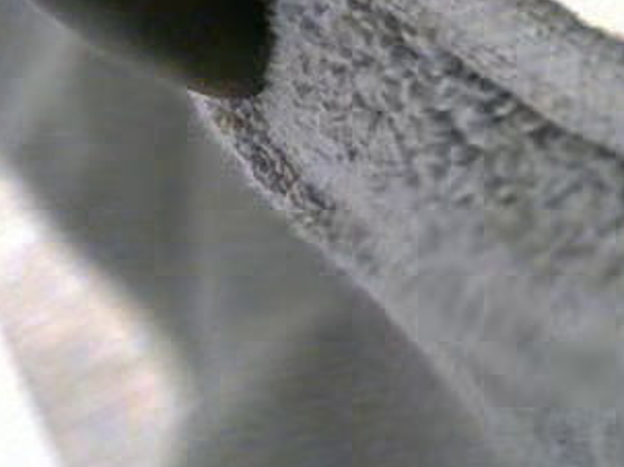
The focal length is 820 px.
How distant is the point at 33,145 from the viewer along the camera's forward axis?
0.901 m

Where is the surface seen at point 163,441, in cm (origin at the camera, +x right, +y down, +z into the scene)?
(-12.1, 17.0, 68.9)

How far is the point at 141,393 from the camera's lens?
0.717 metres

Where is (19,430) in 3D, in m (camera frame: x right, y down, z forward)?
(-0.252, 0.170, 0.725)

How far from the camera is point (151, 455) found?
68.9 centimetres

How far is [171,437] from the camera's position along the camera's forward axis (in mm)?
687

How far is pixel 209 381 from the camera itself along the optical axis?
0.689m

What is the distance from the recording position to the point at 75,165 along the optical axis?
0.860 meters

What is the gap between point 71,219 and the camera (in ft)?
2.740

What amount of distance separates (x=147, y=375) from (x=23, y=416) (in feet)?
0.408

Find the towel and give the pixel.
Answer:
(517, 299)

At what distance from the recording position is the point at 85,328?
2.538 feet
